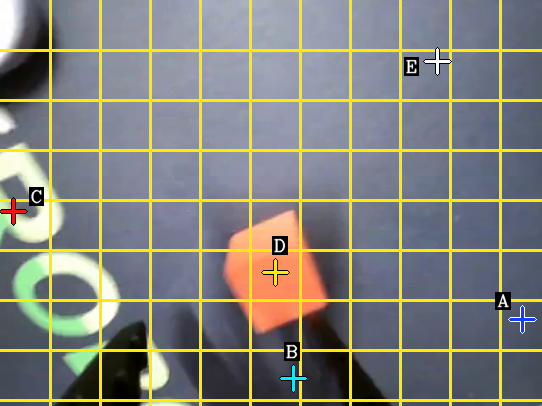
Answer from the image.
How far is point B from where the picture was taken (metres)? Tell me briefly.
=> 0.13 m from the camera.
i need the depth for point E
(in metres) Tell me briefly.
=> I'd estimate 0.08 m.
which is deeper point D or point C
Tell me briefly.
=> Looks like point C.
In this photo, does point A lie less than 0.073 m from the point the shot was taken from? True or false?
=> false
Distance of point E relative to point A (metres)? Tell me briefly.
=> The distance is about 0.11 m.
